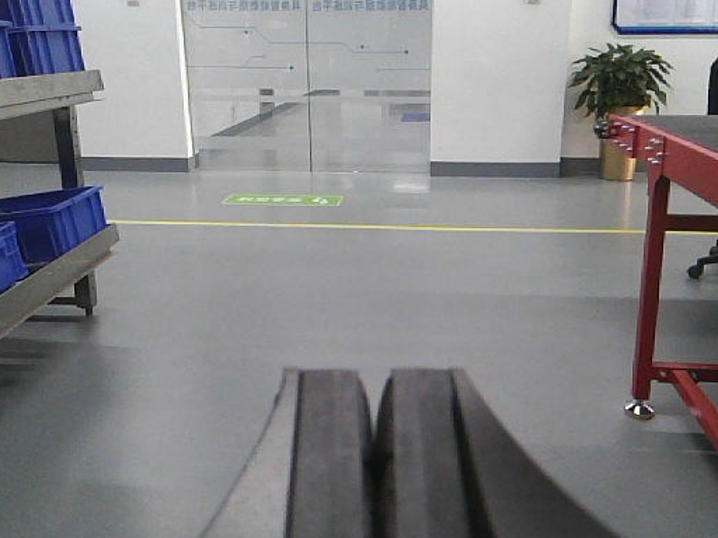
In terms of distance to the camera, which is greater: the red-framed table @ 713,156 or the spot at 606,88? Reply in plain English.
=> Out of the red-framed table @ 713,156 and the spot at 606,88, the one further from the camera is the spot at 606,88.
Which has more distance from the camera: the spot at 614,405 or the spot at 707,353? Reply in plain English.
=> For the spot at 707,353 versus the spot at 614,405, the deeper object is the spot at 707,353.
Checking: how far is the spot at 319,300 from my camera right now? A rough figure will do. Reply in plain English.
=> The picture puts the spot at 319,300 at a depth of 9 feet.
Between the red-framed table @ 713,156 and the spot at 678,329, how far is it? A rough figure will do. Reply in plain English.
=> The direct distance between the spot at 678,329 and the red-framed table @ 713,156 works out to 4 feet.
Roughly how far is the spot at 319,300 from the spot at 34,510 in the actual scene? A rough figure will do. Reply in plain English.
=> Going straight from the spot at 319,300 to the spot at 34,510 covers 4 feet.
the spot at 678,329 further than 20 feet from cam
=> No.
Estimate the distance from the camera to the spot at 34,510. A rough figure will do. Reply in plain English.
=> The distance between the camera and the spot at 34,510 comes out to 5 feet.
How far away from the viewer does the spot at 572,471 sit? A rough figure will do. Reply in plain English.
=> From where the picture was taken, the spot at 572,471 is about 5 feet away.
